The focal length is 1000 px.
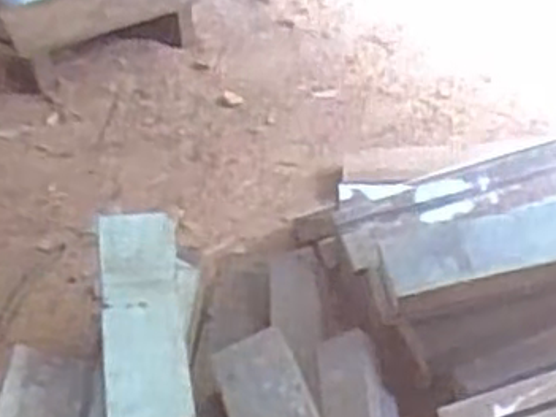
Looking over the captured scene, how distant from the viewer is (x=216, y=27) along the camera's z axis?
91.52 inches

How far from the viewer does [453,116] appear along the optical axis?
6.642 feet

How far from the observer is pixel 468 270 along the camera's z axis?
138.2 cm

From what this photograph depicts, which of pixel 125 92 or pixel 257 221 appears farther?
pixel 125 92

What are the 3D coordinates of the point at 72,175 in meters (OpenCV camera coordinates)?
(-0.401, -0.065, 2.019)

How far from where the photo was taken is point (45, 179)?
2051mm

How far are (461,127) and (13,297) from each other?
36.14 inches

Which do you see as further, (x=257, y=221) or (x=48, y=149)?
(x=48, y=149)

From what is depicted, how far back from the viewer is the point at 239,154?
195.5 cm

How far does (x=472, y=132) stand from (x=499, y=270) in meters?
0.657

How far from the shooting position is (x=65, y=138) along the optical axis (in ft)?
6.774

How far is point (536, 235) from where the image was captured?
4.558 feet

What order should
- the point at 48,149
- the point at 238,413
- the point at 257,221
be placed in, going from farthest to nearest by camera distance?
the point at 48,149 > the point at 257,221 > the point at 238,413

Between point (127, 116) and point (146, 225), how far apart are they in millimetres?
606

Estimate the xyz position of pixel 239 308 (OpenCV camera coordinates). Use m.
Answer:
(-0.061, 0.161, 1.627)

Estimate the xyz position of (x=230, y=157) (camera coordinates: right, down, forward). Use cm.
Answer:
(-9.0, -9.7, 194.9)

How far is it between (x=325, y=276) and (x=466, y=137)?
1.591ft

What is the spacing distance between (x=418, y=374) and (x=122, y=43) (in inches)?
44.28

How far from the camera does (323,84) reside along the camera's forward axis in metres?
2.022

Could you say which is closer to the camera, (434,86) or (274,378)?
(274,378)

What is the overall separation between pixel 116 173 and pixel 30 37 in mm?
382

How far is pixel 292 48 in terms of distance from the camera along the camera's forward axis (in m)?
2.284

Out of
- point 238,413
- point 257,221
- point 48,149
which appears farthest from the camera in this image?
point 48,149
